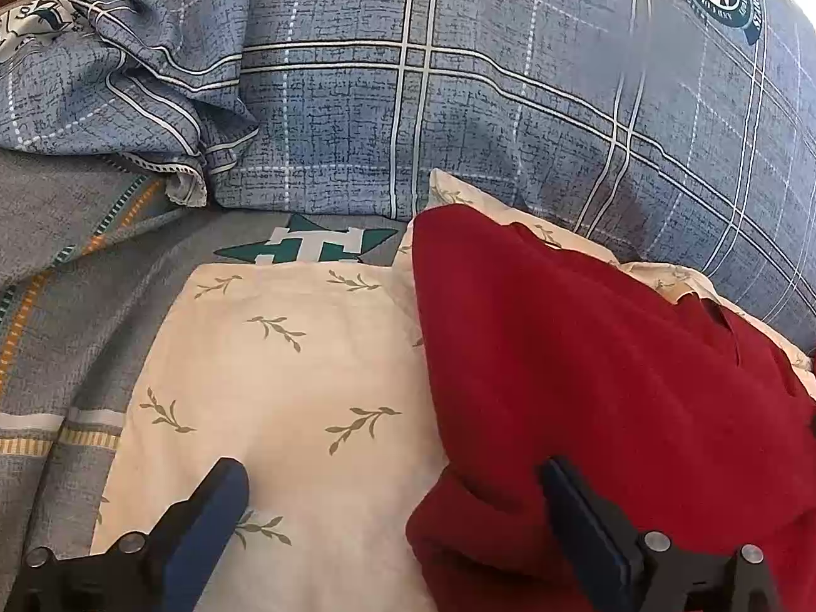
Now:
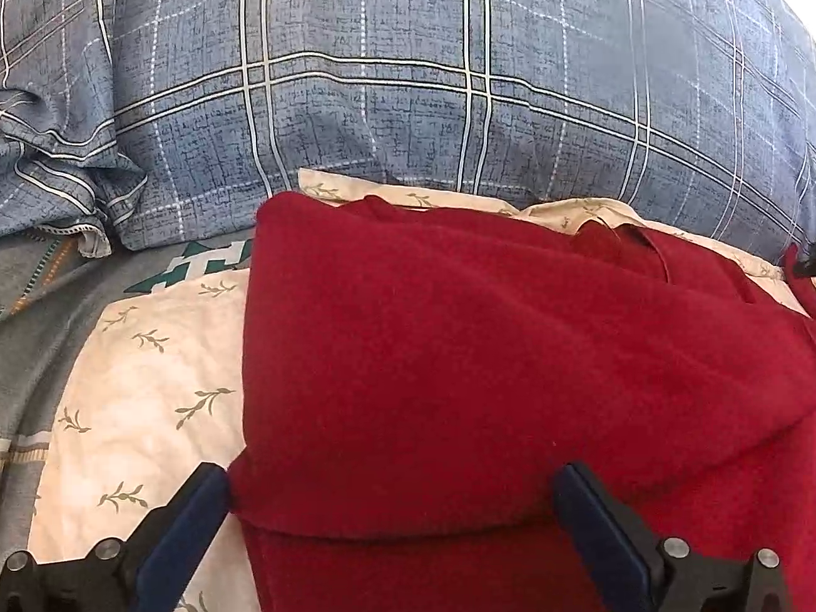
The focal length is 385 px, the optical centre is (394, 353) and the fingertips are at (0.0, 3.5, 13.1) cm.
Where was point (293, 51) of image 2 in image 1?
[462, 47]
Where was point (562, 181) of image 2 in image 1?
[662, 245]
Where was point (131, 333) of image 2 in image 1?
[245, 312]
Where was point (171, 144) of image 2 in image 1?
[298, 101]
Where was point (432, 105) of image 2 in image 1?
[578, 145]
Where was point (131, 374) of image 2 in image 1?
[252, 369]
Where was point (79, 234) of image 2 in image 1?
[173, 175]
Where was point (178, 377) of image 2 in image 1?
[324, 386]
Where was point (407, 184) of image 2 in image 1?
[533, 214]
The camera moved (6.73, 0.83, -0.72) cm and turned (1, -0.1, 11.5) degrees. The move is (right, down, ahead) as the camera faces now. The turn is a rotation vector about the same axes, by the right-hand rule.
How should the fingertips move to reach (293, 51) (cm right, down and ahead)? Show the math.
In image 1: (462, 47)
Lens distortion: too large to triangulate
Depth ≈ 18.4 cm
Right of the camera ≈ -6.4 cm
Down from the camera ≈ -19.4 cm
Offset = (right, down, depth) − fingertips = (-6.4, -19.4, 18.4) − (0.0, 3.5, 13.1) = (-6.4, -22.9, 5.3) cm
Is that point where the fingertips would close? no
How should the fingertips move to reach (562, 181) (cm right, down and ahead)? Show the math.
In image 1: (662, 245)
Lens distortion: too large to triangulate
Depth ≈ 25.8 cm
Right of the camera ≈ 13.1 cm
Down from the camera ≈ -13.4 cm
Offset = (right, down, depth) − fingertips = (13.1, -13.4, 25.8) − (0.0, 3.5, 13.1) = (13.1, -16.9, 12.7) cm
Is that point where the fingertips would close? no
